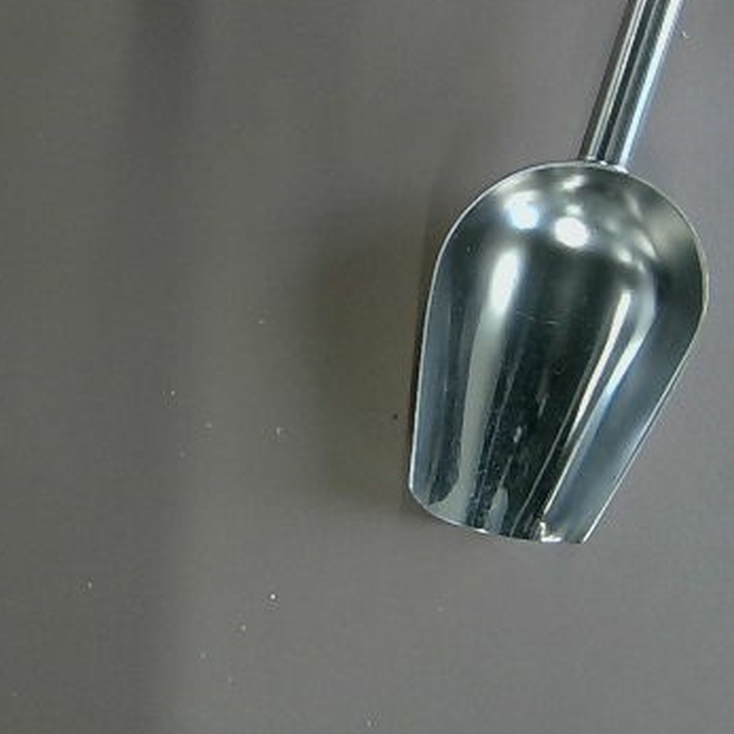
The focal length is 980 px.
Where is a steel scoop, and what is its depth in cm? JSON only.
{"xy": [567, 297], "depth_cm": 36.3}
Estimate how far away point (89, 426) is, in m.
0.379
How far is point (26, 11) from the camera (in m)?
0.384
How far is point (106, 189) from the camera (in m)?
0.383
